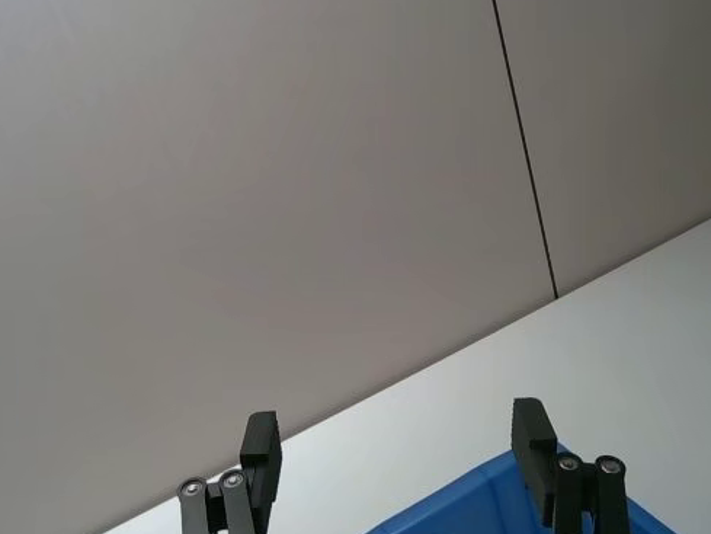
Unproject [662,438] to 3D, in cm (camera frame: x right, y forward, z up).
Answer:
(23.5, 44.1, -13.1)

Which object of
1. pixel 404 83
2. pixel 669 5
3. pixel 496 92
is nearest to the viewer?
pixel 404 83

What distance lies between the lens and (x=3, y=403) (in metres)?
0.485

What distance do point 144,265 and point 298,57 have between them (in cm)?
23.2

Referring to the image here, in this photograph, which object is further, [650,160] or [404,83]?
[650,160]

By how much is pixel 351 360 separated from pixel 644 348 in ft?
0.944

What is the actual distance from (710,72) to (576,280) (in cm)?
31.1

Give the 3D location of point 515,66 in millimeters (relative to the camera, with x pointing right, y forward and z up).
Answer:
(171, 598, 215)

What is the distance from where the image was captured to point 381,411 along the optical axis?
57.8 cm

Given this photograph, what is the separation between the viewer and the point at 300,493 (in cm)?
50.5

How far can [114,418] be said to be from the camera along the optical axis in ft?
1.717

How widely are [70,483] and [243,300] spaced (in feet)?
0.720

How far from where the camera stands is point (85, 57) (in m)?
0.451

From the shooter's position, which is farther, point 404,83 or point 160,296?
point 404,83

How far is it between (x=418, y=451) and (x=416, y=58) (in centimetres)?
37.0

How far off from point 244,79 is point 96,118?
0.128m

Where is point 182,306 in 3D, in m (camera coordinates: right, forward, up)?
(-0.157, 0.525, -0.035)

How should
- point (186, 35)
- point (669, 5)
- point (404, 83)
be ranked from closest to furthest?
point (186, 35), point (404, 83), point (669, 5)

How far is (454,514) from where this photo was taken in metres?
0.354

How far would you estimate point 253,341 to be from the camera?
559mm

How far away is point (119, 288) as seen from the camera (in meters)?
0.501

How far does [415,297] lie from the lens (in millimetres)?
618

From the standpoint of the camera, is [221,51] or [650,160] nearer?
[221,51]
